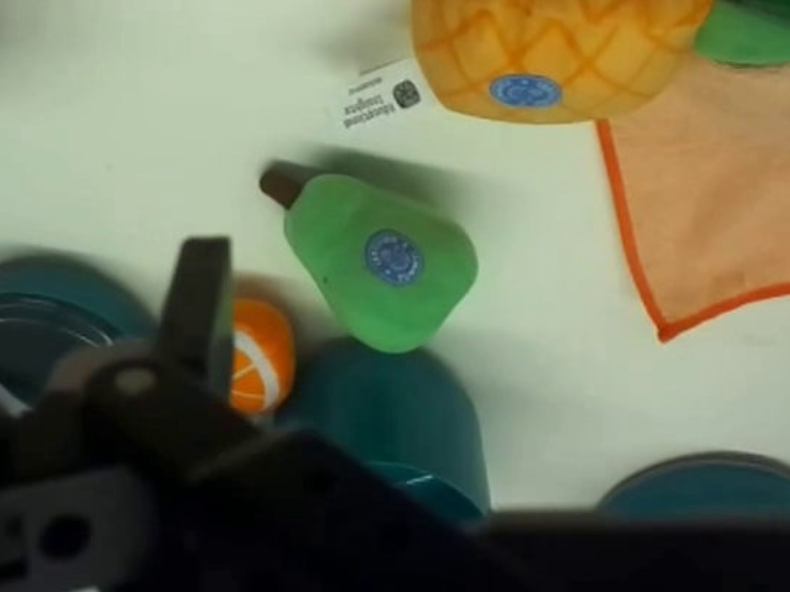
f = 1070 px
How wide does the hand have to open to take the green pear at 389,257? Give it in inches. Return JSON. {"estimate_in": 2.0}
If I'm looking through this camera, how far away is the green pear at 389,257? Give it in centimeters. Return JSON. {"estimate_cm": 42.9}
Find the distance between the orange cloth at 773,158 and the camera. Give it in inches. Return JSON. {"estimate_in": 17.1}
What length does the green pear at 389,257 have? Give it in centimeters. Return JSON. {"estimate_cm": 9.8}
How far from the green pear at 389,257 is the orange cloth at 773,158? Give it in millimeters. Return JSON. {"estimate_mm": 160}
